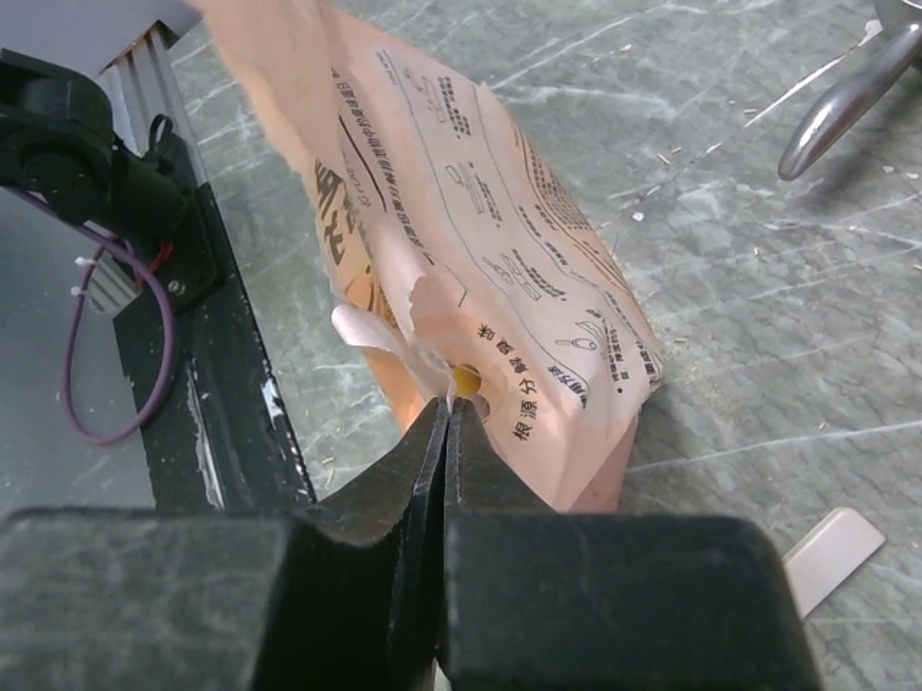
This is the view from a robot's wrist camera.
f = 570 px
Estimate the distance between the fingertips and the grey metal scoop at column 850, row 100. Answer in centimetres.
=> I'd put it at 24.1 centimetres.
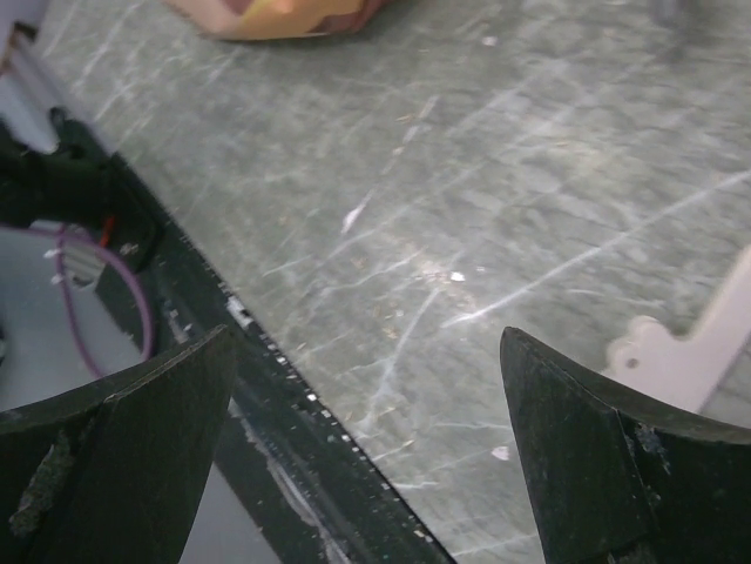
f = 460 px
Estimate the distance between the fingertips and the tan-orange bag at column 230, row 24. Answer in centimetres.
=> I'd put it at 26.1 centimetres.
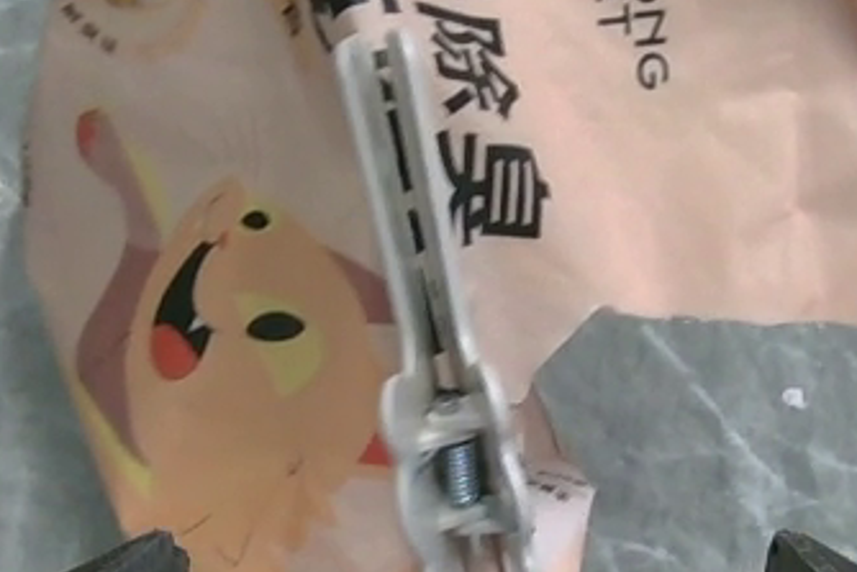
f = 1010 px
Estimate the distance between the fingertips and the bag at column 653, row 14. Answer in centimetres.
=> I'd put it at 12.6 centimetres.
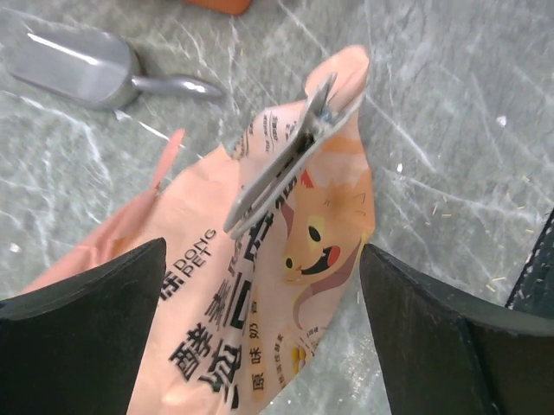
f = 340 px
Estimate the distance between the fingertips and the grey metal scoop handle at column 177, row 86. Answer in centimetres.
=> I'd put it at 22.6 centimetres.
